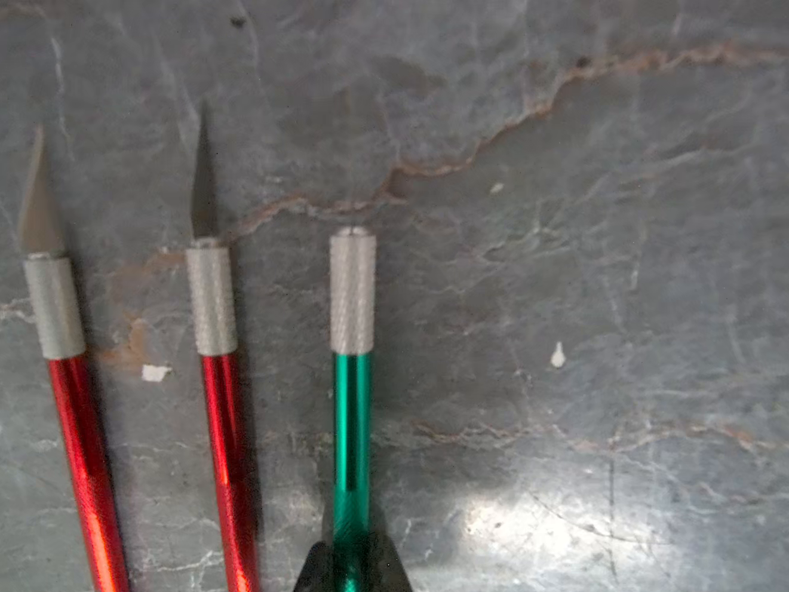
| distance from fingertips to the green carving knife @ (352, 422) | 38 mm. |
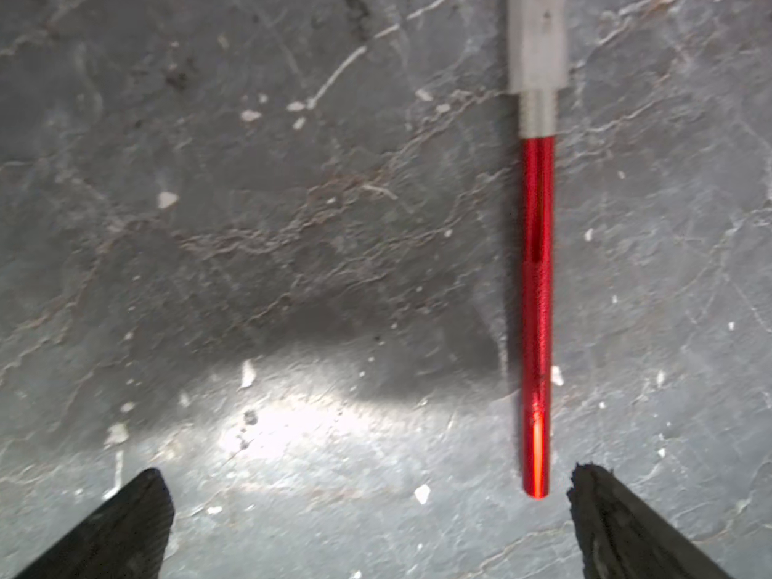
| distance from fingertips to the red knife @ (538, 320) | 57 mm. |
